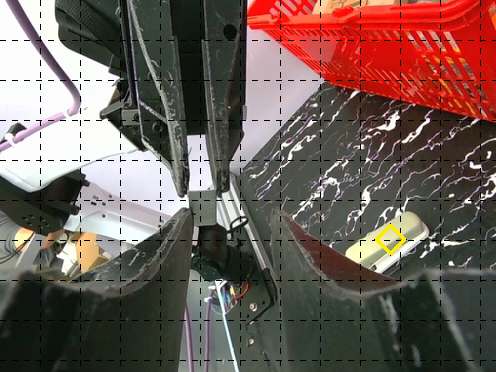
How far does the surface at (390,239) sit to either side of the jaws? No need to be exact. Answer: 196 mm right
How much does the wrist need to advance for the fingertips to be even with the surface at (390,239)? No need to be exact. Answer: 122 mm
